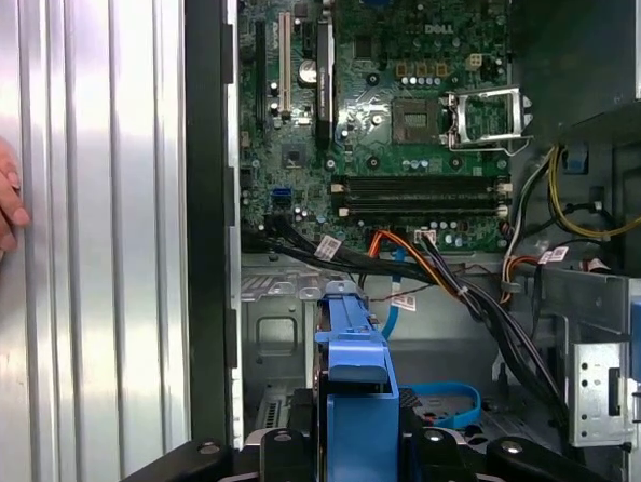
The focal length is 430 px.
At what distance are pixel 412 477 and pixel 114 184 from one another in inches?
14.91

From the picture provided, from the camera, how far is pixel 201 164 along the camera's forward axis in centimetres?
22.5

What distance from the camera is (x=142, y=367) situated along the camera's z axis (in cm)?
39.8

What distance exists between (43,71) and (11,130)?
0.06 metres

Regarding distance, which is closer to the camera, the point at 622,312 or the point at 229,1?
the point at 229,1

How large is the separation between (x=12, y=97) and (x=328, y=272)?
1.096ft

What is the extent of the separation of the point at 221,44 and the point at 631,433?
324 millimetres

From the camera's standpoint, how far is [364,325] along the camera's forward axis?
16.6cm

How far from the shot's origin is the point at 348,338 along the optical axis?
14.4 cm

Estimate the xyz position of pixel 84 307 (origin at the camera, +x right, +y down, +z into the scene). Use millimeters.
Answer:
(-219, 62, 396)

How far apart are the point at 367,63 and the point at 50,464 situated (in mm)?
473

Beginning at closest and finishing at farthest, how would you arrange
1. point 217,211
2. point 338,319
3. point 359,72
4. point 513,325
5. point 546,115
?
point 338,319 → point 217,211 → point 513,325 → point 546,115 → point 359,72

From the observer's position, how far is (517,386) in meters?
0.39

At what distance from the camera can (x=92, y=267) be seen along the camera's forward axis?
1.298ft

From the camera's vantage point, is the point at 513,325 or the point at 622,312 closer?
the point at 622,312

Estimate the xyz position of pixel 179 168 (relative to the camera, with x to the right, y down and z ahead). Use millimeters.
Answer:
(-131, -68, 401)

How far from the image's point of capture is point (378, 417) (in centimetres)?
12.2

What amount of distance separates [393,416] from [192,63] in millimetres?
197

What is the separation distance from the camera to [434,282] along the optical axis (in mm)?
340

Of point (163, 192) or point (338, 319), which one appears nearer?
point (338, 319)

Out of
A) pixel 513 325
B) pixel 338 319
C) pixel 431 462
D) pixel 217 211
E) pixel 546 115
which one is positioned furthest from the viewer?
pixel 546 115

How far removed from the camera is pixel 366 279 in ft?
1.13

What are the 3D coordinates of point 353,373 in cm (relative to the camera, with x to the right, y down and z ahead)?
(1.0, 3.9, 12.4)
